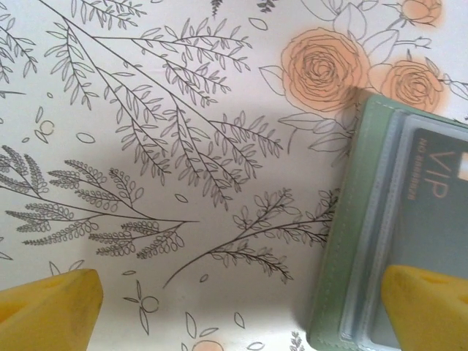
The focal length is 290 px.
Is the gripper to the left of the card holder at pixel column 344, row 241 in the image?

Yep.

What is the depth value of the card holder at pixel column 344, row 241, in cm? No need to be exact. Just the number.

11

